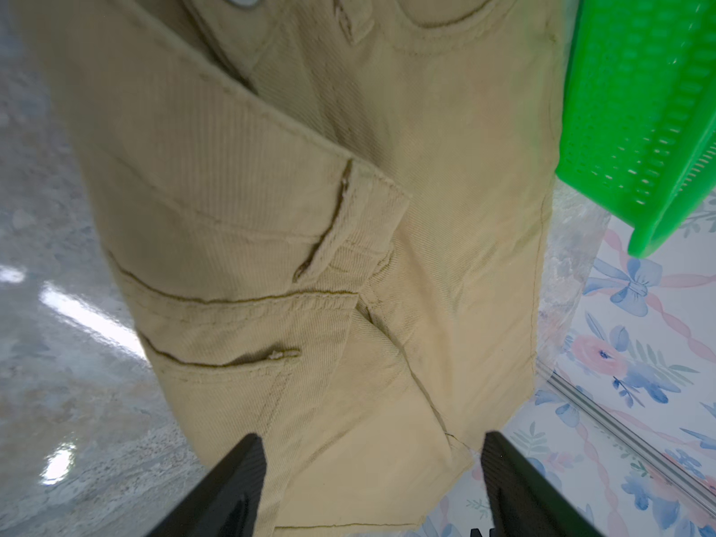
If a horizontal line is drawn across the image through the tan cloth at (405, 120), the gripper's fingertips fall below it.
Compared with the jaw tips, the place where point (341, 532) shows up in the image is lower.
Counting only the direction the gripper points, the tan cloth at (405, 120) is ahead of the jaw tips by 112 millimeters.
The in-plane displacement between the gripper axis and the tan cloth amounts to 17 millimeters to the right and 84 millimeters up.
